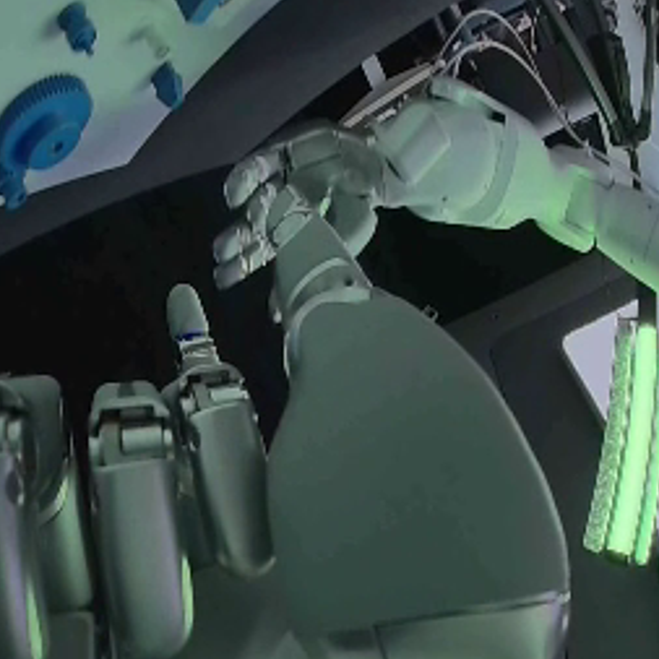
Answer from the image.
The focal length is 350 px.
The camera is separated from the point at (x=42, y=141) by fourteen centimetres.
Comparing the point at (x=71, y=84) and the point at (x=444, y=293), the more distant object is the point at (x=444, y=293).
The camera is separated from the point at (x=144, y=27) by fifteen centimetres.
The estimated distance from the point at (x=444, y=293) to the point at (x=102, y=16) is three hundred thirty-three centimetres.
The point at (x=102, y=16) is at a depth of twelve centimetres.
